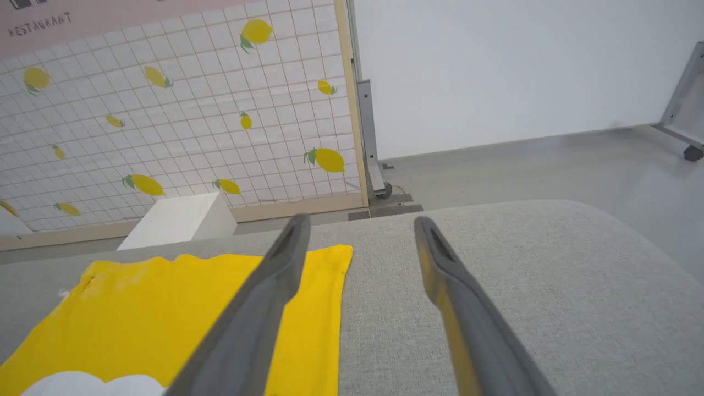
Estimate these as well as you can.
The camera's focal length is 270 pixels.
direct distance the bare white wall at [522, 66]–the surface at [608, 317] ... 89.9 cm
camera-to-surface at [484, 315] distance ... 6.6 cm
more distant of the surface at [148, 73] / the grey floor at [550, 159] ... the grey floor at [550, 159]
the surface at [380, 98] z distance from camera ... 91.0 cm
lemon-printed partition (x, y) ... [181, 110]
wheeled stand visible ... yep
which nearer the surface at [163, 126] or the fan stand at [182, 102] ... no fan stand visible
